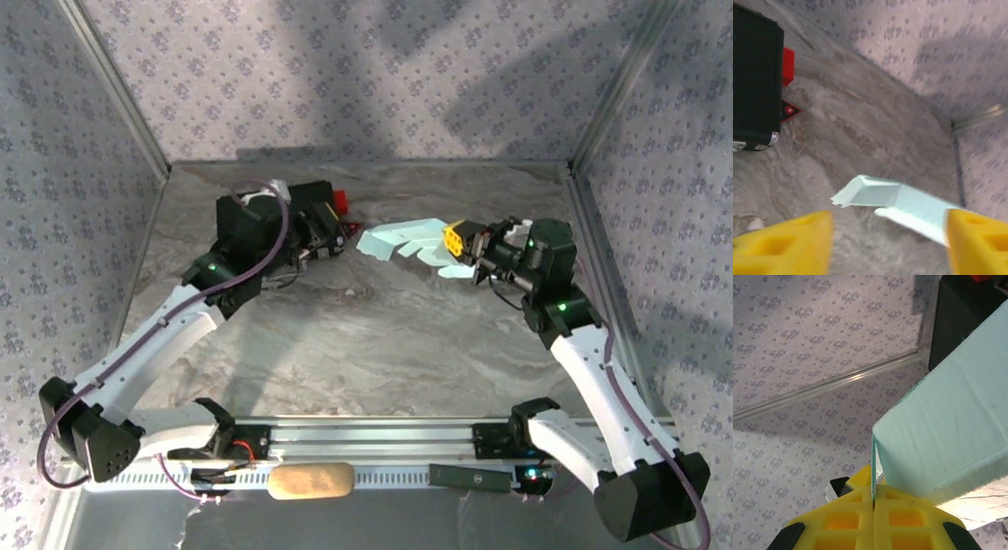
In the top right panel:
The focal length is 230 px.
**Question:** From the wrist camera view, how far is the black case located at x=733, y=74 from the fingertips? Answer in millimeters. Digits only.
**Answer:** 300

